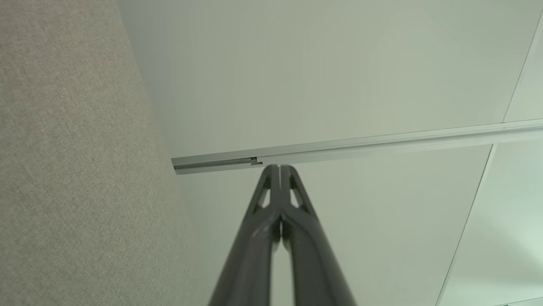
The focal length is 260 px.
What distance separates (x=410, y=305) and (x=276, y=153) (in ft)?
3.490

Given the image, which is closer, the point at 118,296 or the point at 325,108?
the point at 118,296

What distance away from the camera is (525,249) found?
1.059 meters

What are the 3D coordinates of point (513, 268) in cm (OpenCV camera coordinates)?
(112.1, 53.6, 112.1)

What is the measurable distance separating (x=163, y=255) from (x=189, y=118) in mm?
439

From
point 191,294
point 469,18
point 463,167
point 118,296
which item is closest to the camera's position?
point 118,296

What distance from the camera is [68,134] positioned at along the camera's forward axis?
213 mm

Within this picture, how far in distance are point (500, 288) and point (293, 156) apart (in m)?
1.303

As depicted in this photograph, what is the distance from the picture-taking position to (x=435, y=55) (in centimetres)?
65.1

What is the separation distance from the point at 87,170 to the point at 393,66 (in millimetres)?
683

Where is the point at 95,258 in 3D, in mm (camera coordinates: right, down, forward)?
(-147, 88, 223)

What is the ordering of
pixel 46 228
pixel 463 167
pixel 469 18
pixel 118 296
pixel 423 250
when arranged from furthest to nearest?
pixel 423 250
pixel 463 167
pixel 469 18
pixel 118 296
pixel 46 228

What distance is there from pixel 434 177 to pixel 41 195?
3.141 ft

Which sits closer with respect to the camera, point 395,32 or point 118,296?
point 118,296

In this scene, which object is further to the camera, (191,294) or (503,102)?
(503,102)

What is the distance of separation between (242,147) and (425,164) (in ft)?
1.889

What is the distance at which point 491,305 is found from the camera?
3.980 ft

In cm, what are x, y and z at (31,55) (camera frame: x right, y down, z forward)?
(-16.7, -6.8, 18.5)

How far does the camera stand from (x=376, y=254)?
1.025 meters

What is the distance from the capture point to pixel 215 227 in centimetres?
91.7

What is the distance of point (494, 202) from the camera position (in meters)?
0.911

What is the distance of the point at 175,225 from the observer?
0.401 metres

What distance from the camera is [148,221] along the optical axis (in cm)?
31.8
